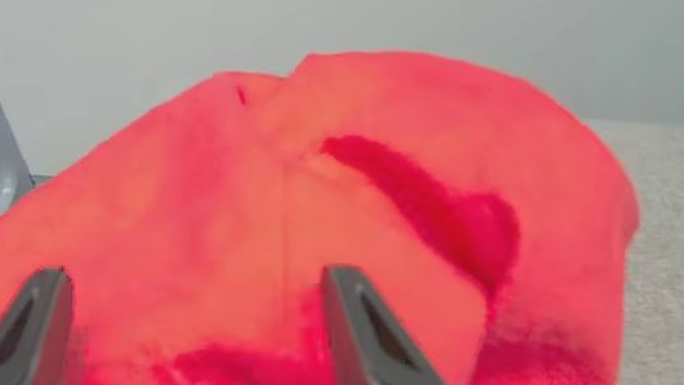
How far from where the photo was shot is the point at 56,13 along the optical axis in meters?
0.548

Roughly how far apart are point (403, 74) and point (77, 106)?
0.554 m

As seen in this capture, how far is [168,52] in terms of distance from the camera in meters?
0.566

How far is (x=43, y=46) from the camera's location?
0.576 meters

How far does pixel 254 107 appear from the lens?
0.147m

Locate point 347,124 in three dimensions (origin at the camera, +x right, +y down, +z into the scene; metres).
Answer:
(0.001, -0.015, 0.139)

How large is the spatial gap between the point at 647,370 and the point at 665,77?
38.6 cm

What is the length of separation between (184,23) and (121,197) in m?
0.452

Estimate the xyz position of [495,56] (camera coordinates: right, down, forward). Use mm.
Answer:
(119, -110, 546)

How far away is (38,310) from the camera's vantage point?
0.275 ft

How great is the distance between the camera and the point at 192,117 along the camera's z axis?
14.3 cm

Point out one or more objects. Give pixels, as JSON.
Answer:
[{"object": "garment", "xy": [291, 263]}]

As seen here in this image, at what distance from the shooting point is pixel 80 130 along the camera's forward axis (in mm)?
648

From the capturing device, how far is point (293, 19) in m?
0.535
